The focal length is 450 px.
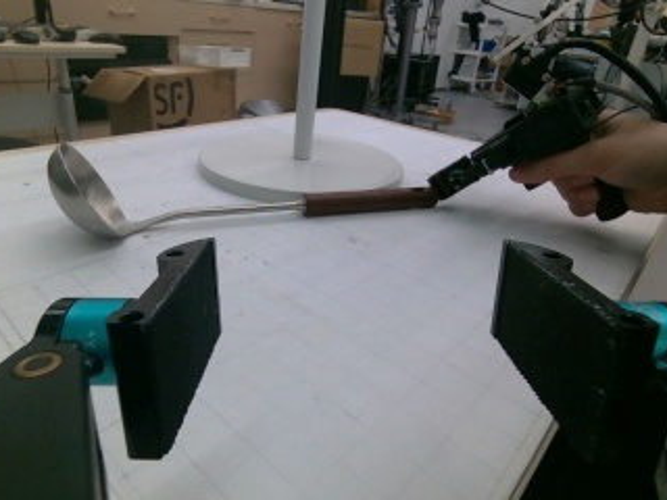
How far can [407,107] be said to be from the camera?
3.827 m

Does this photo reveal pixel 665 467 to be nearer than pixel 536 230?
Yes

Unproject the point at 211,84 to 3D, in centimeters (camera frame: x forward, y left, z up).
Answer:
(198.5, 54.3, 73.6)

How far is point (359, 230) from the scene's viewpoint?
356 mm

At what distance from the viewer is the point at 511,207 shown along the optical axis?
43.6 cm

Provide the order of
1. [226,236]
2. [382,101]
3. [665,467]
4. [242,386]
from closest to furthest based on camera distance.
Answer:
[665,467]
[242,386]
[226,236]
[382,101]

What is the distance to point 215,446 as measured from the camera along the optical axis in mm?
169

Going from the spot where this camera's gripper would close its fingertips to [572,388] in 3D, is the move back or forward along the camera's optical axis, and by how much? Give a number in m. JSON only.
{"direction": "back", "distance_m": 0.032}

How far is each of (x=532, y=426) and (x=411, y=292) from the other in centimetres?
10.6

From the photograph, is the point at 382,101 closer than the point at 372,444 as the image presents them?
No

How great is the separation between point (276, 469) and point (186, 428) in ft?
0.131

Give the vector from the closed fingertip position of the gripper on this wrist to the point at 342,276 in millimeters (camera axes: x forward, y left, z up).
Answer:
(177, -1, -9)

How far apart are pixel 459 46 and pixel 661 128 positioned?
15.157 ft

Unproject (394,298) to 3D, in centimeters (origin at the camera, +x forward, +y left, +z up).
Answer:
(27.4, -3.7, -2.9)

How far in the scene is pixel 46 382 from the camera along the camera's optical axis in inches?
2.29

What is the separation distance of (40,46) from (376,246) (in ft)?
5.104

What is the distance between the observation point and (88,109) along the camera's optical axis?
8.021ft

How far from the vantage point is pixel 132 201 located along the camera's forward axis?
14.31 inches

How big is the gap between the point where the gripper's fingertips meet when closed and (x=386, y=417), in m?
0.101

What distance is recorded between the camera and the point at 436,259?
32.5 cm

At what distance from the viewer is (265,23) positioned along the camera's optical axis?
10.000ft

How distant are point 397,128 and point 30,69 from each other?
2.176 m

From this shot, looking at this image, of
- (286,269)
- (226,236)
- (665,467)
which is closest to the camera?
(665,467)

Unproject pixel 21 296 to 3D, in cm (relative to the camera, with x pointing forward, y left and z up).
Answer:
(23.8, 17.0, -2.6)

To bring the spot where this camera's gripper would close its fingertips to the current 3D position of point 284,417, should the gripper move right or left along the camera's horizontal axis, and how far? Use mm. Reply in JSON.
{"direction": "left", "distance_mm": 25}

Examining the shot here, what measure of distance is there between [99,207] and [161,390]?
291mm

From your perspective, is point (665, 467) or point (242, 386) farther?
point (242, 386)
